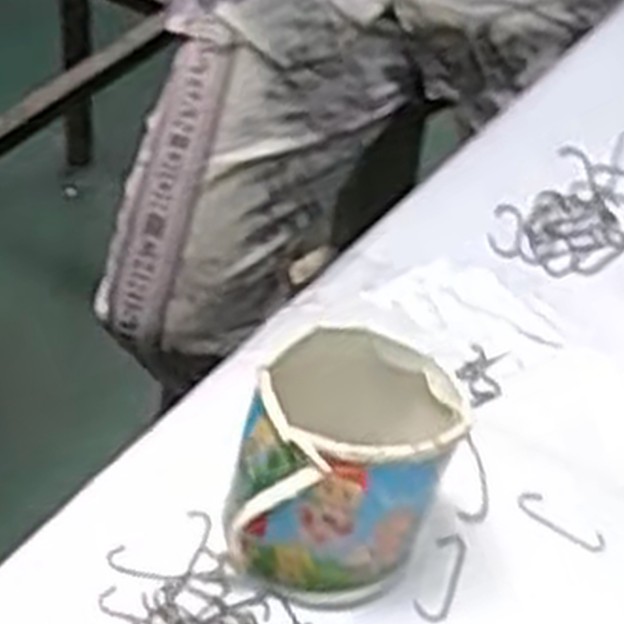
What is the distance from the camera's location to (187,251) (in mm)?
1087

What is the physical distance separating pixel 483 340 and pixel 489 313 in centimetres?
2.1

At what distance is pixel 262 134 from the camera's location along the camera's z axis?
3.661ft

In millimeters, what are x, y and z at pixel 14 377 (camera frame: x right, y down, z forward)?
(-392, 87, 1776)

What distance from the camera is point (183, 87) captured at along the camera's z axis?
3.694 ft

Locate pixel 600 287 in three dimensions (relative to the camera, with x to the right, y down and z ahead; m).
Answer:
(0.148, -0.012, 0.720)

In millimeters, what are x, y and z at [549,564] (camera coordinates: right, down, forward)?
(98, 105, 574)

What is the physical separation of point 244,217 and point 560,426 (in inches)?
20.37

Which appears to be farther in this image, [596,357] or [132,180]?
[132,180]

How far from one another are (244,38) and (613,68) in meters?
0.36

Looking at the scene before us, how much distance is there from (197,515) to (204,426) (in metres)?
0.05

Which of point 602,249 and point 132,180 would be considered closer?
point 602,249

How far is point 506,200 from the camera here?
29.68 inches

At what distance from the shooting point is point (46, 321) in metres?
1.82

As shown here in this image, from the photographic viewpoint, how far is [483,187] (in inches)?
29.94

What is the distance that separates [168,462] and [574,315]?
0.754 ft

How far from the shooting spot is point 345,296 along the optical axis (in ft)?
2.29

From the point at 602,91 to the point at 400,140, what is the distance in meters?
0.32

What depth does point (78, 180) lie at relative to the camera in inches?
85.47

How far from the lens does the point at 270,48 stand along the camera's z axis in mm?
1111
